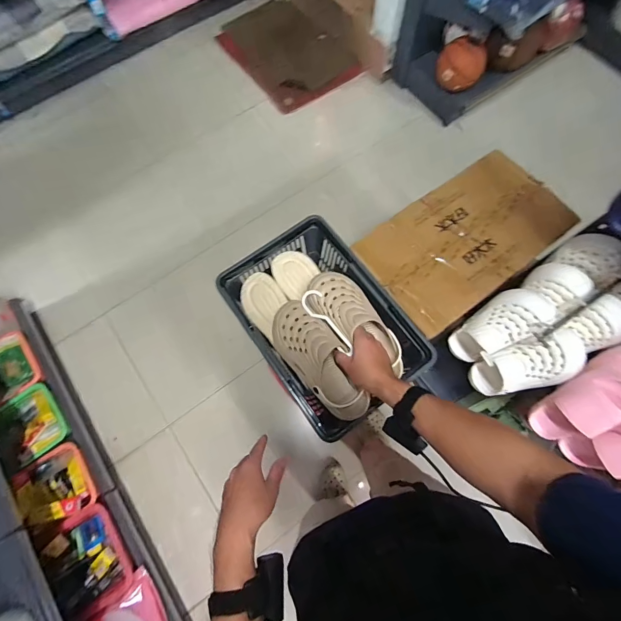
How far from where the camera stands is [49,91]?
197.1 cm

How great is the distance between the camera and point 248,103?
205.5 cm

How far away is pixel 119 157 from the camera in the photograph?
6.219ft

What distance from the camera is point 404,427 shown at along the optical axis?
540 mm

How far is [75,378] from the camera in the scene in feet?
4.949

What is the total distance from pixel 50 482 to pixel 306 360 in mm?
1131

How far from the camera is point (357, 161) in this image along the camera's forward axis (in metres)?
1.976

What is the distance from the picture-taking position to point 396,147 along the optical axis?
186.5 cm

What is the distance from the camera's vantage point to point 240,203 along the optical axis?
82.81 inches

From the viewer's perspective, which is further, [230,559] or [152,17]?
[152,17]

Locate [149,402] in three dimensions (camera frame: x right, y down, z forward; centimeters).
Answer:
(-71.0, 40.7, 152.0)

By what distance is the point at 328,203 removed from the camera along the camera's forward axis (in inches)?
83.28

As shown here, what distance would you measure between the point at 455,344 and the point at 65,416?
55.48 inches

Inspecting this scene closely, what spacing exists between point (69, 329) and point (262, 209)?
123.5cm

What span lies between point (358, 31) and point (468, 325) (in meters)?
1.928

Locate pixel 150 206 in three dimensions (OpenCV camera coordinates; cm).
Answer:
(-90.0, -58.3, 193.8)

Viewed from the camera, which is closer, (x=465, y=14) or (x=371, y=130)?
(x=465, y=14)

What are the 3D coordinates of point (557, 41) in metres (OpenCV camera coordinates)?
(1.263, -1.371, 1.761)

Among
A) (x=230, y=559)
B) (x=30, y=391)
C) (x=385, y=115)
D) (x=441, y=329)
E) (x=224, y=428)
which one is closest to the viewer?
(x=230, y=559)

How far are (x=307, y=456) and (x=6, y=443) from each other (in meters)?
1.105

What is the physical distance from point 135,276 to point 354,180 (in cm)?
137.5

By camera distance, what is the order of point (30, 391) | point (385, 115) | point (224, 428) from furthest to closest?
point (385, 115), point (224, 428), point (30, 391)

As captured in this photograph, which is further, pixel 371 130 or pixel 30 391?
pixel 371 130
